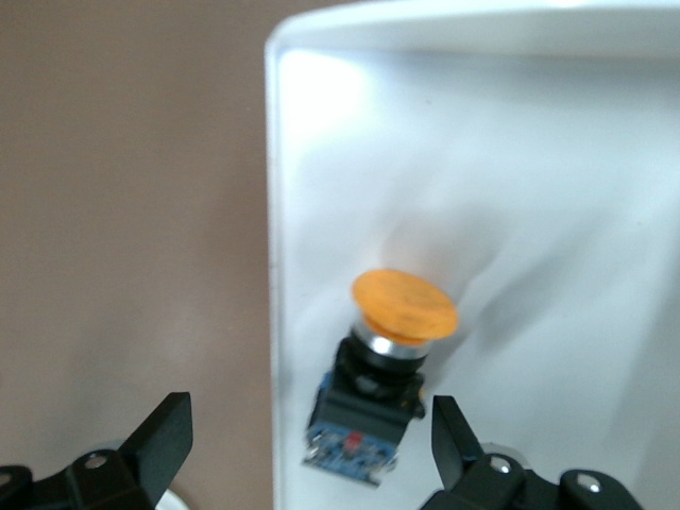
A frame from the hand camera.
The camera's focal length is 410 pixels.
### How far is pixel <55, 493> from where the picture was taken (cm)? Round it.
10 centimeters from the camera.

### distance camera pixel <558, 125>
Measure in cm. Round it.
Around 14 centimeters.

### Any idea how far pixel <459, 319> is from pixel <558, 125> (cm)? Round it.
It's about 8 centimeters.

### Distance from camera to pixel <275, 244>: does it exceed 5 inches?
yes

